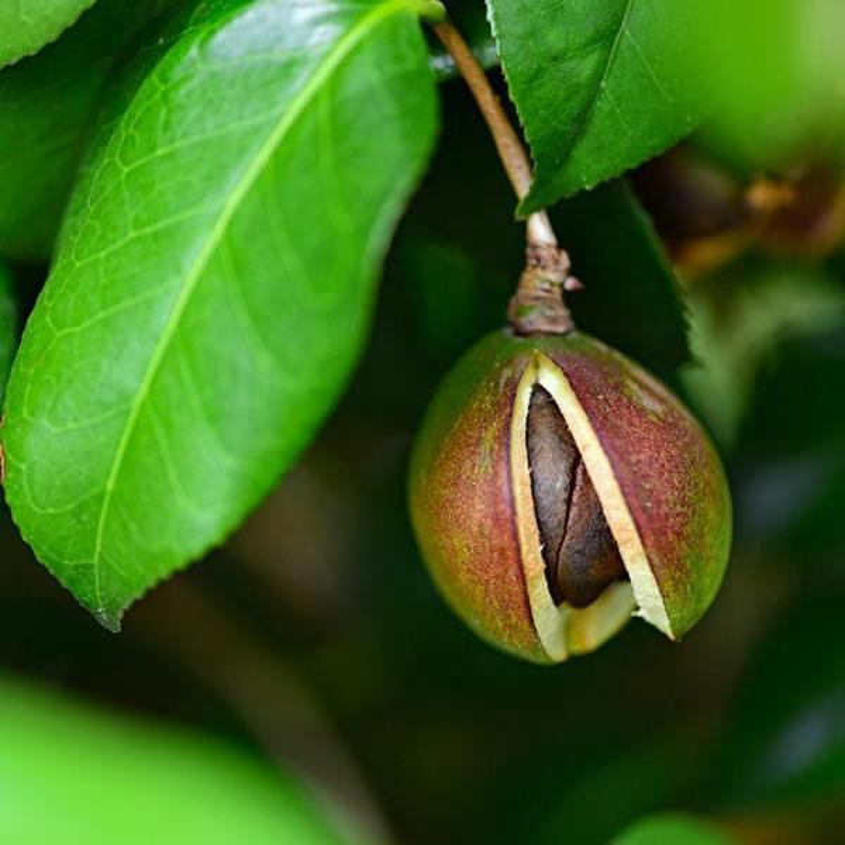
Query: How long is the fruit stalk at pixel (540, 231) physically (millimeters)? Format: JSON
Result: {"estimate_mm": 32}
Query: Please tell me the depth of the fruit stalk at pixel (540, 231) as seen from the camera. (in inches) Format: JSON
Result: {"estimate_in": 9}
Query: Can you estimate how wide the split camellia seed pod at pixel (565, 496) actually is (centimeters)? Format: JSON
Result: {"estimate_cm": 3}
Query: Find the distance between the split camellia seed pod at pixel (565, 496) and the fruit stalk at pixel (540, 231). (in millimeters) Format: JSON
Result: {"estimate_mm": 26}
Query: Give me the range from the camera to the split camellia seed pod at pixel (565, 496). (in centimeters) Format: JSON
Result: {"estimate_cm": 22}
